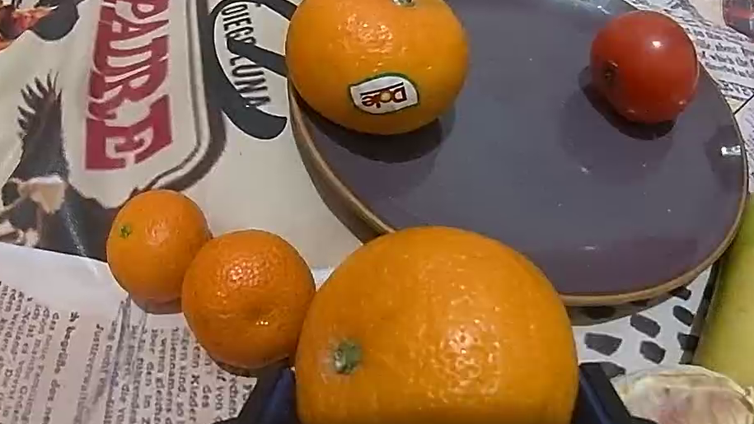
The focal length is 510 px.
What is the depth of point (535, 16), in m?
0.235
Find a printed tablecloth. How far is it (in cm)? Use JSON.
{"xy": [23, 371], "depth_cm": 11.3}
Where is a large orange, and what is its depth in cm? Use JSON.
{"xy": [435, 371], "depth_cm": 8.9}
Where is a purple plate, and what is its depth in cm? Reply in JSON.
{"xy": [542, 198], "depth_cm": 17.9}
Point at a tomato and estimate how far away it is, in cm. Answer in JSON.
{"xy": [643, 67], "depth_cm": 18.2}
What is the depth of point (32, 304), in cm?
12.7
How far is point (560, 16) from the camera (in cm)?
23.6
